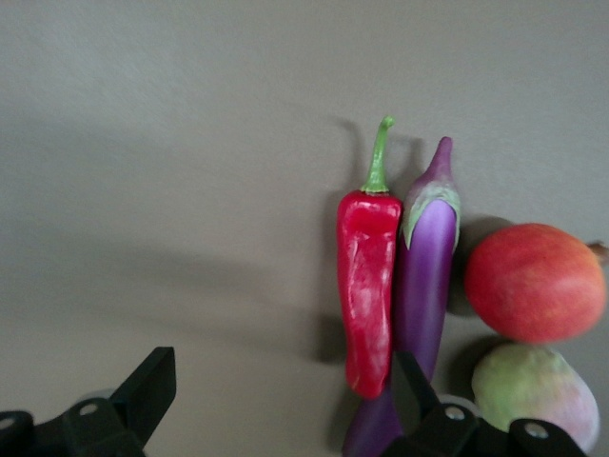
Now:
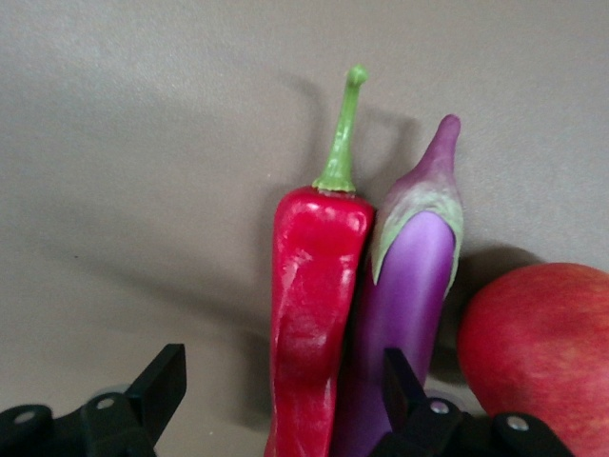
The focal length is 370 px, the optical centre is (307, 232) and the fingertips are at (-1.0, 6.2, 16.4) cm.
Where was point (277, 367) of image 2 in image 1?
[349, 310]
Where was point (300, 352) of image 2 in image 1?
[364, 298]
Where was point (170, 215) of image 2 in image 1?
[260, 219]
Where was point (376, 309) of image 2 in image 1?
[410, 265]
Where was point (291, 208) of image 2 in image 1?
[350, 206]
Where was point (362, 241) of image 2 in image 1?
[397, 222]
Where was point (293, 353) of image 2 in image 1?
[360, 300]
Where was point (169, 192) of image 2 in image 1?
[259, 203]
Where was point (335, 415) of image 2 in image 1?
[390, 338]
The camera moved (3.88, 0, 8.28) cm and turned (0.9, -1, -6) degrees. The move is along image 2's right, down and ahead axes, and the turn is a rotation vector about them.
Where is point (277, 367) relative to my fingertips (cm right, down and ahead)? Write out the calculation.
Match in image 1: (349, 310)
Lens distortion: small
With the camera's turn undone = (349, 310) rotated by (-0.9, 1, 6) degrees = (347, 321)
Parallax in x = 347 − 277 = 70 px
Pixels from centre = 347 − 307 = 40 px
Depth = (focal length × move right − pixels from centre × move ahead) ÷ parallax = (370 × 3.88 − 40 × 8.28) ÷ 70 = (1435.6 − 331.2) ÷ 70 = 1104.4 ÷ 70 = 15.8 cm
Right of the camera = (x − centre x) × depth ÷ focal length = (277 − 307) × 15.8 ÷ 370 = -1.3 cm
Down from the camera = (y − centre y) × depth ÷ focal length = (367 − 232) × 15.8 ÷ 370 = 5.8 cm
From the fingertips = (right, down, depth) − fingertips = (-1.3, 5.8, 15.8) − (-1.0, 6.2, 16.4) = (-0.3, -0.4, -0.6) cm
Would the fingertips close on that exact spot? yes
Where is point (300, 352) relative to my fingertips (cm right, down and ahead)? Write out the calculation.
Match in image 1: (364, 298)
Lens distortion: small
With the camera's turn undone = (364, 298) rotated by (-0.9, 1, 6) degrees = (363, 310)
Parallax in x = 363 − 300 = 63 px
Pixels from centre = 363 − 307 = 56 px
Depth = (focal length × move right − pixels from centre × move ahead) ÷ parallax = (370 × 3.88 − 56 × 8.28) ÷ 63 = (1435.6 − 463.68) ÷ 63 = 971.92 ÷ 63 = 15.4 cm
Right of the camera = (x − centre x) × depth ÷ focal length = (300 − 307) × 15.4 ÷ 370 = -0.3 cm
Down from the camera = (y − centre y) × depth ÷ focal length = (352 − 232) × 15.4 ÷ 370 = 5.0 cm
From the fingertips = (right, down, depth) − fingertips = (-0.3, 5.0, 15.4) − (-1.0, 6.2, 16.4) = (0.7, -1.2, -1.0) cm
Would the fingertips close on that exact spot? maybe
